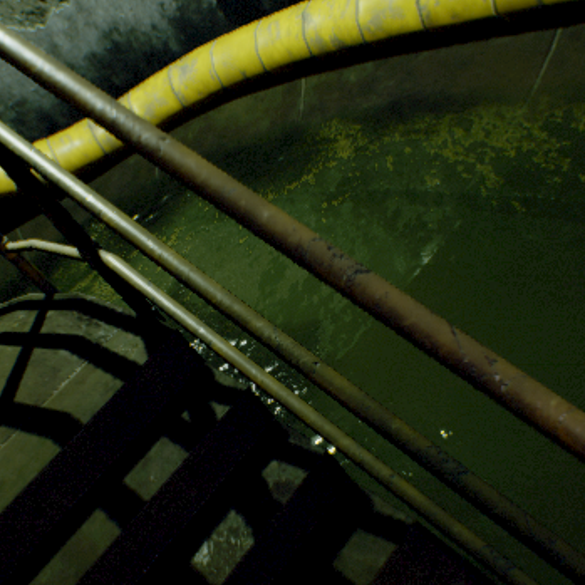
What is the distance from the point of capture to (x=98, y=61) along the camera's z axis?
16.9ft

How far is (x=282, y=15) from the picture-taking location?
433 cm

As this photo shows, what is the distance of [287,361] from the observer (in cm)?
106

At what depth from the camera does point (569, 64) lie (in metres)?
3.11

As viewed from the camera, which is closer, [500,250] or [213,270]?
[500,250]

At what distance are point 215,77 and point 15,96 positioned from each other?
2011 mm

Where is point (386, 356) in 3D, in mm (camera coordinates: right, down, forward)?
(441, 316, 2555)

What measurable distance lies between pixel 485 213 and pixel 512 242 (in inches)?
12.0

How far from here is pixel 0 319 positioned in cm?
241

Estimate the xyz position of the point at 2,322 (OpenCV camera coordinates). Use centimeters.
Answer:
(-131, 15, 237)

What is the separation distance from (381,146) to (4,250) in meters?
2.46

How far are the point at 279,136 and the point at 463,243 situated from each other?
215 centimetres

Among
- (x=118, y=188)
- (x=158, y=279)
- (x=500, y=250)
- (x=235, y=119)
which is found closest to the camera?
(x=500, y=250)

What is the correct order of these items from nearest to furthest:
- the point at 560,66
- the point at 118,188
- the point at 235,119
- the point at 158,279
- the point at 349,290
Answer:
the point at 349,290, the point at 560,66, the point at 158,279, the point at 235,119, the point at 118,188

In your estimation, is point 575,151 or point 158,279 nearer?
point 575,151

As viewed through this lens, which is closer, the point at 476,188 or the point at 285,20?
the point at 476,188

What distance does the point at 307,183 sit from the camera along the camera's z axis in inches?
152

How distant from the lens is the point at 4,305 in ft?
8.22

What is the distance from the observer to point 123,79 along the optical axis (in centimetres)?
527

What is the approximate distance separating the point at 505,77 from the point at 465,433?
2.28 meters

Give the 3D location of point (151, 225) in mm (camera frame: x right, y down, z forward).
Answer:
(-1215, -549, 4626)

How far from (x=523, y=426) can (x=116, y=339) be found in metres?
1.52

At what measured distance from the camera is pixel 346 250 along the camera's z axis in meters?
3.31
